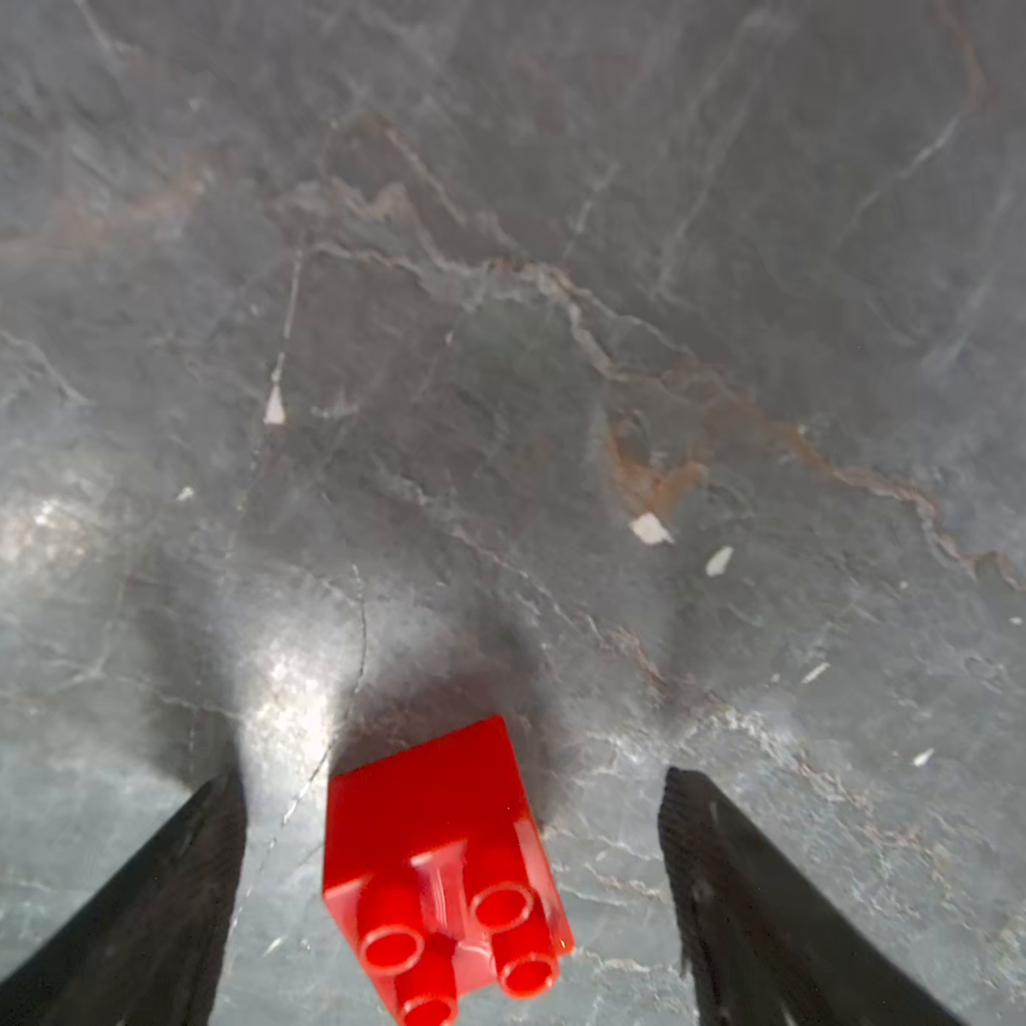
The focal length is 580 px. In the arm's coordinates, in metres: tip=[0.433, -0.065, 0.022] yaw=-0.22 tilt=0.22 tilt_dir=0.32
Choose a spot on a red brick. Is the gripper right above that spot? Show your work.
Red brick: at (433, 853)
Going straight down, the gripper lands at: (454, 815)
Offset right in the picture: about -0.006 m
Offset up in the picture: about 0.008 m (as if seen from straight overhead; perspective puts the point's pixel below the landing spot)
Picture right, in the arm's axes = (cos(yaw), sin(yaw)) = (cos(-0.22), sin(-0.22)) = (0.976, -0.218)
Picture up, in the arm's axes = (-sin(yaw), cos(yaw)) = (0.218, 0.976)
Move = offset right * picture right + offset up * picture up = -0.006 * (0.976, -0.218) + 0.008 * (0.218, 0.976) = (-0.004, 0.009) m
Target = tip + move = (0.433, -0.065) + (-0.004, 0.009) = (0.429, -0.056) m
Distance to move = sqrt((-0.004)^2 + 0.009^2) = 0.010 m
Lined up (within 0.02 m)? 0.010 < 0.02, so yes
